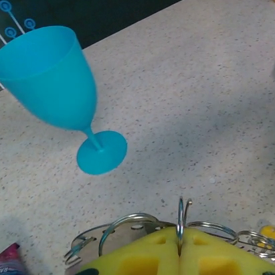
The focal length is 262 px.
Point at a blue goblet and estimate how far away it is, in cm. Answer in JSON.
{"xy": [56, 87], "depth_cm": 23.3}
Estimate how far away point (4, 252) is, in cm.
28.9
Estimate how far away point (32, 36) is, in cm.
26.3
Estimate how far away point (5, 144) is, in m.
0.419
